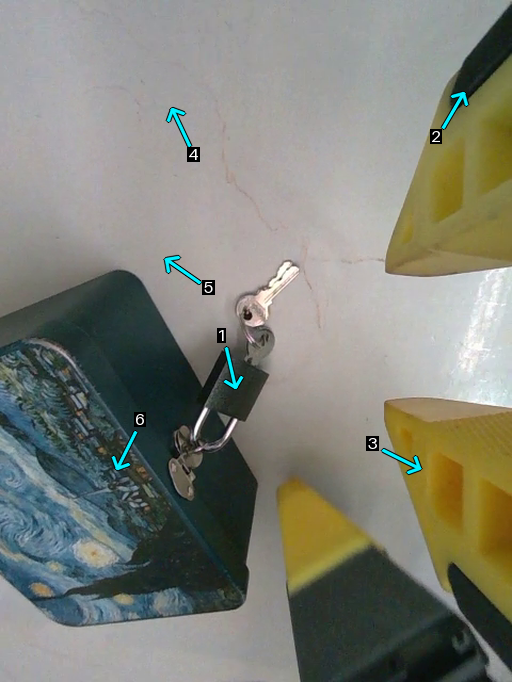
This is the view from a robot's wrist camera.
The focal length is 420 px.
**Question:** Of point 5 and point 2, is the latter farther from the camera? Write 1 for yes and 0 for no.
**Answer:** 0

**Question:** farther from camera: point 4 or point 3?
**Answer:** point 4

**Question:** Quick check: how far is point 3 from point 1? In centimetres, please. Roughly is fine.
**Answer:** 14

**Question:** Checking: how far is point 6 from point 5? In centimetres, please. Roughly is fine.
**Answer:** 10

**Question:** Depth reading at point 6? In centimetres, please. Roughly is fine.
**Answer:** 17

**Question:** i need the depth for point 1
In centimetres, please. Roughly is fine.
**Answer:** 20

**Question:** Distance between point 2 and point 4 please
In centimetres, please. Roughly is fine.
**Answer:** 14

